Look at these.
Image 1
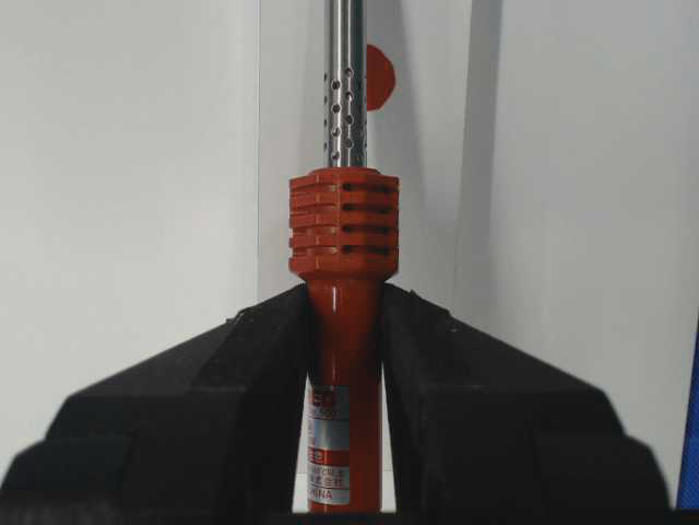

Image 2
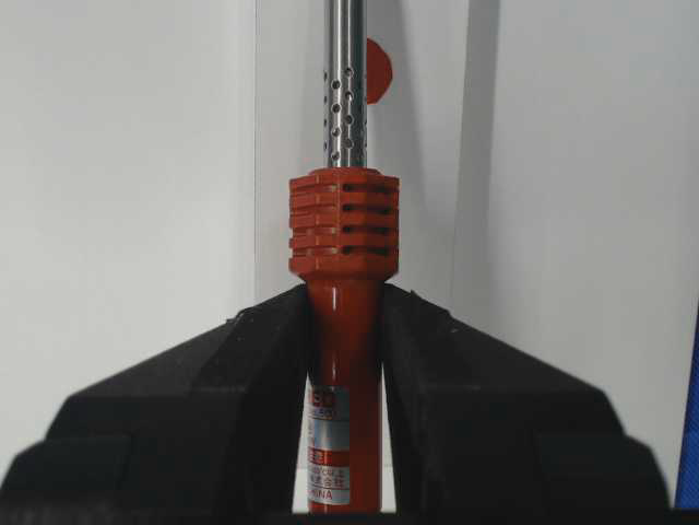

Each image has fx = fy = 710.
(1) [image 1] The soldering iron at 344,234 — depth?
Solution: about 0.145 m
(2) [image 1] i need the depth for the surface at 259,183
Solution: about 0.201 m
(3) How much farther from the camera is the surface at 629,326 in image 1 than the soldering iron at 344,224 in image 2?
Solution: 0.079 m
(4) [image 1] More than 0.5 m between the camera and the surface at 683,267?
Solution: no
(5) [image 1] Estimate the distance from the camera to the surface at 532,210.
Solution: about 0.215 m
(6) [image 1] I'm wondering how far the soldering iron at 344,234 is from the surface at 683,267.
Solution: about 0.131 m
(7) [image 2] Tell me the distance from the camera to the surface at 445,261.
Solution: about 0.206 m
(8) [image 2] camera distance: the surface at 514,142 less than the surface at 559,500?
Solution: no
